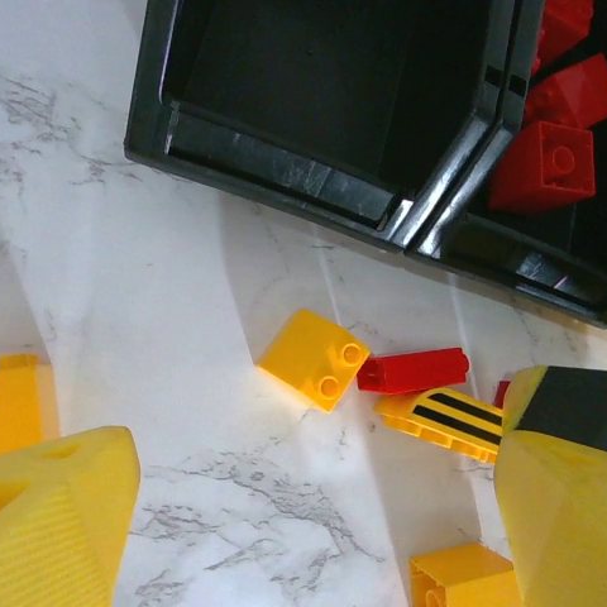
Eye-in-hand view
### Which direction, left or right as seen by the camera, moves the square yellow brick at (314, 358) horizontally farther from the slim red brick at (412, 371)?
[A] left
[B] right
A

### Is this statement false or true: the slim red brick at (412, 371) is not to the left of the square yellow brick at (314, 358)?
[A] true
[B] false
A

